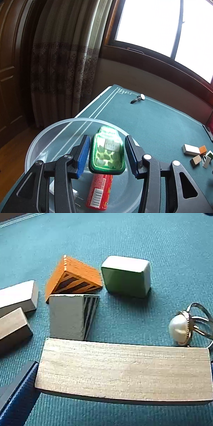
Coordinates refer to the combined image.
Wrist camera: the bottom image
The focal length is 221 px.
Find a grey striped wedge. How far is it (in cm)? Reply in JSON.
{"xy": [73, 316], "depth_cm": 16.5}
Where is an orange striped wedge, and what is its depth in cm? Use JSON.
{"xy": [73, 277], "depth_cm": 19.9}
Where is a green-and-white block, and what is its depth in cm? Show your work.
Position in the image: (126, 277)
Opposite edges: (101, 273), (150, 279)
Size in the image = sqrt((150 - 101)^2 + (279 - 273)^2) = 49 px
True size: about 4.4 cm
Distance from the camera = focal length * true size / size in the image = 221 * 4.4 / 49 = 19.8 cm
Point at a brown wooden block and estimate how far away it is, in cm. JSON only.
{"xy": [1, 335], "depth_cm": 16.7}
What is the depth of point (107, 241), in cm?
28.4
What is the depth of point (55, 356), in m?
0.109
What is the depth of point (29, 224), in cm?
39.0
